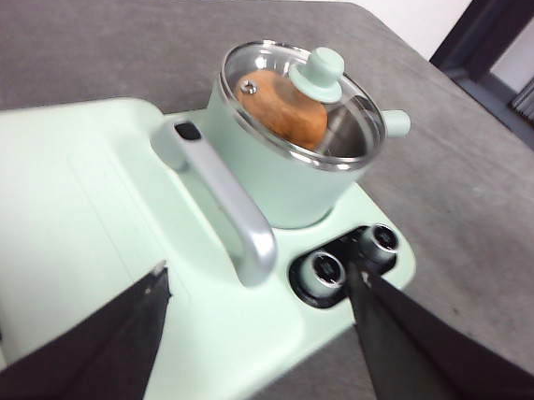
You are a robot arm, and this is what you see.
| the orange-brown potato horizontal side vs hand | Right. |
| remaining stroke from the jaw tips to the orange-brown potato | 26 centimetres. |
